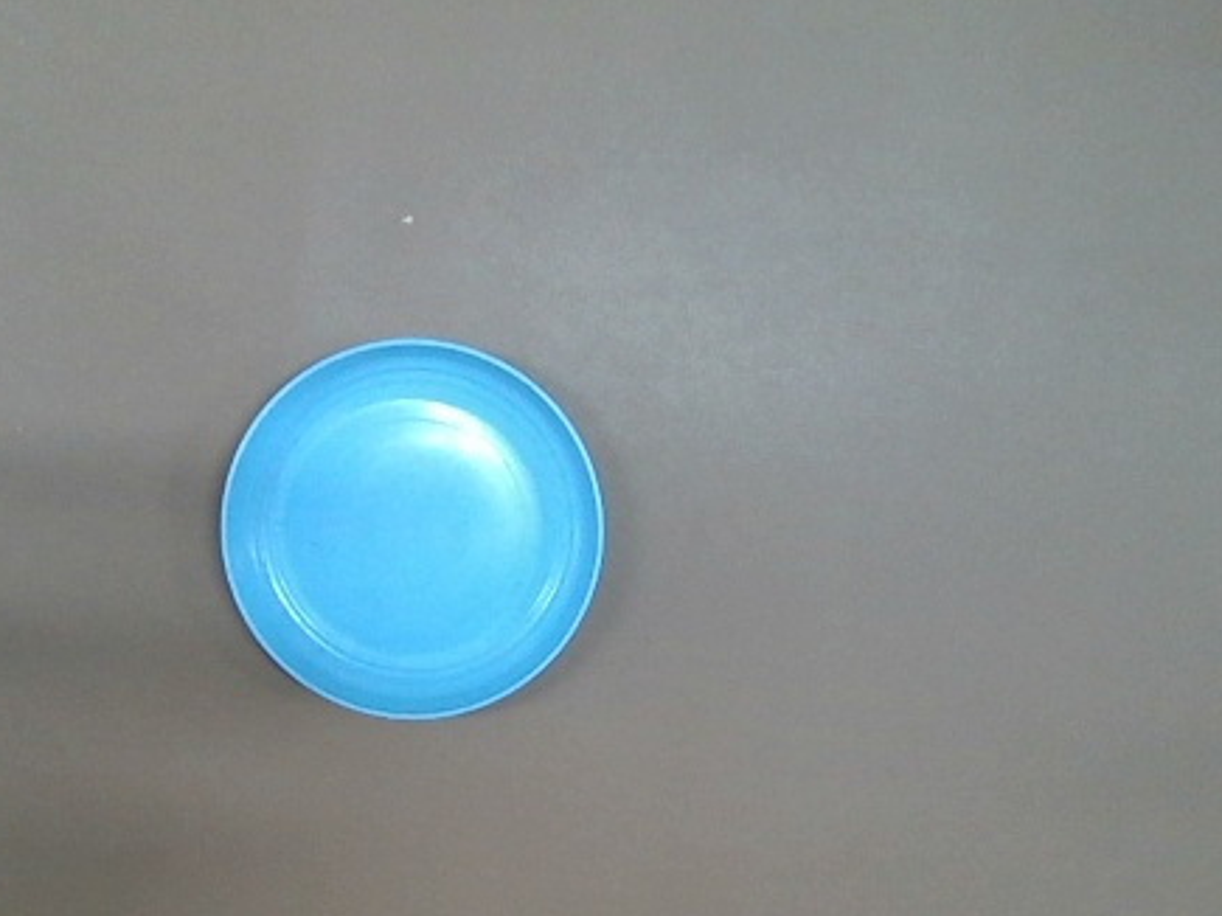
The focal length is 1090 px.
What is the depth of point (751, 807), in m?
0.61
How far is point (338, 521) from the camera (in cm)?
57.5
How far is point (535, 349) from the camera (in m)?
0.56
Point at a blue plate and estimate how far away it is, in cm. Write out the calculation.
Position in the image: (411, 509)
Edges: (223, 529), (602, 529)
Size in the image = 602 - 223 = 379 px
Actual size: about 19.7 cm
Depth = focal length * actual size / size in the image = 1090 * 19.7 / 379 = 56.7 cm
